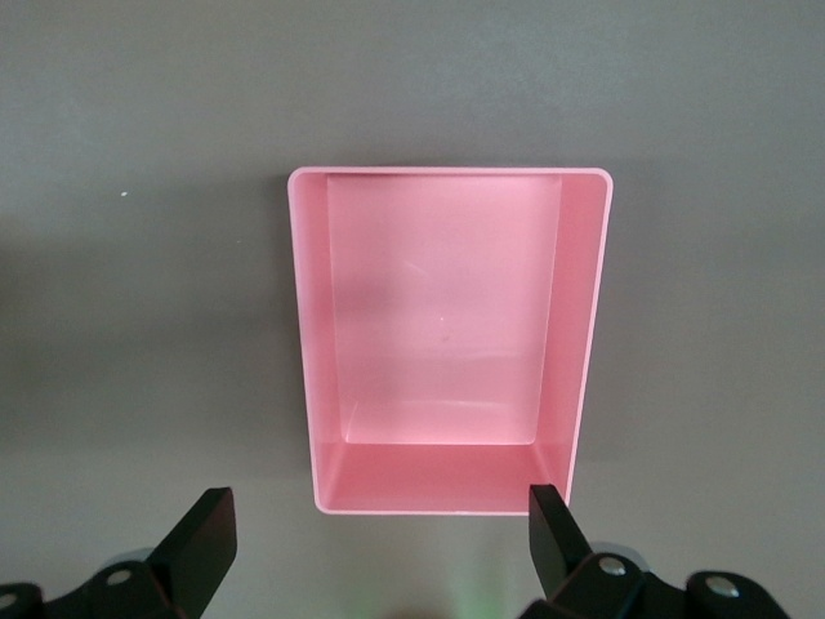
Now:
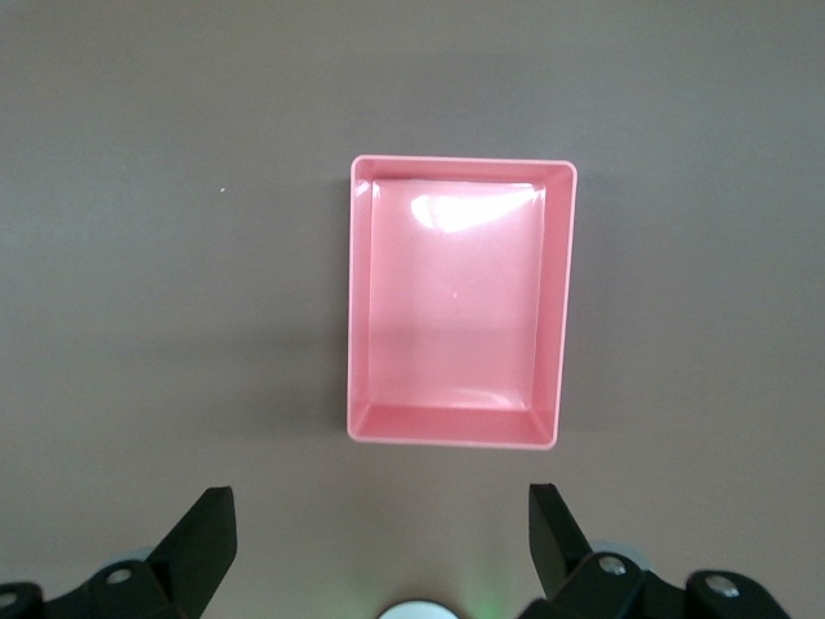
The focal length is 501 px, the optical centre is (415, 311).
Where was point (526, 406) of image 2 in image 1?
[530, 440]
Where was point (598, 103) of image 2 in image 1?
[641, 59]
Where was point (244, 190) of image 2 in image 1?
[153, 195]
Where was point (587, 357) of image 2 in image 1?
[603, 386]
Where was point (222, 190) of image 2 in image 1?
[123, 194]
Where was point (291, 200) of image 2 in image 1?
[219, 207]
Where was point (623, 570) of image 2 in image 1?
on the gripper
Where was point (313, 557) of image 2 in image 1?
[295, 589]
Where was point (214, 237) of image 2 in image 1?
[124, 258]
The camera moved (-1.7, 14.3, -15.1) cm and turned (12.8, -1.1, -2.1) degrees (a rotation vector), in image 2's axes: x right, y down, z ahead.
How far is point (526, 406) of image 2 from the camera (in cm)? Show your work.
Match in image 1: (530, 440)
Lens distortion: small
Corrected for the turn = (530, 440) rotated by (-12.8, 1.1, 2.1) degrees = (544, 575)
Shift in y = 575 - 406 = 169 px
Pixels from centre = 575 - 311 = 264 px
Depth = (focal length × move down - pixels from centre × move ahead) / shift = (501 × 14.3 - 264 × (-15.1)) / 169 = (7164.3 - (-3986.4)) / 169 = 11150.7 / 169 = 66.0 cm
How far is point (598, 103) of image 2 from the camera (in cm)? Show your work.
Match in image 1: (641, 59)
Lens distortion: small
Corrected for the turn = (641, 59) rotated by (-12.8, 1.1, 2.1) degrees = (641, 193)
Shift in y = 193 - 103 = 90 px
Pixels from centre = 193 - 311 = -118 px
Depth = (focal length × move down - pixels from centre × move ahead) / shift = (501 × 14.3 - (-118) × (-15.1)) / 90 = (7164.3 - 1781.8) / 90 = 5382.5 / 90 = 59.8 cm
